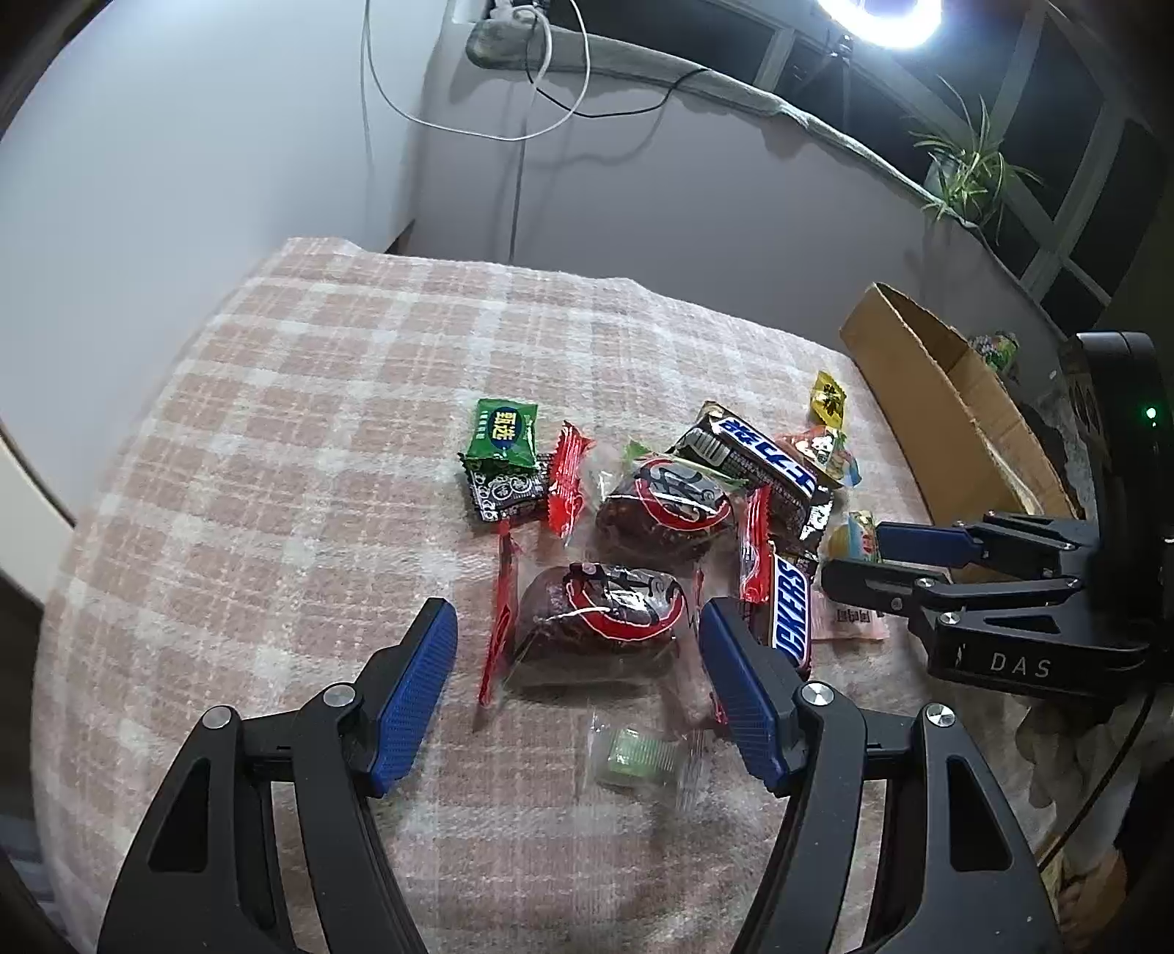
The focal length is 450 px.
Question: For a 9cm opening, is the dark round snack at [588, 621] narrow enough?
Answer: yes

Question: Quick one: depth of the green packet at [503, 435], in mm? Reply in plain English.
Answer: Relative to the camera, the green packet at [503, 435] sits at a depth of 159mm.

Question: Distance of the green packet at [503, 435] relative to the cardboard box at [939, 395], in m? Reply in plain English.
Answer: The actual distance between the cardboard box at [939, 395] and the green packet at [503, 435] is close to 0.257m.

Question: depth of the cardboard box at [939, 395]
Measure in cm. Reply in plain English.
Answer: The distance between the lens and the cardboard box at [939, 395] is 20.9cm.

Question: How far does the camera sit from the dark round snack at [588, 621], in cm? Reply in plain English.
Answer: Seen from the camera, the dark round snack at [588, 621] lies at a depth of 10.2cm.

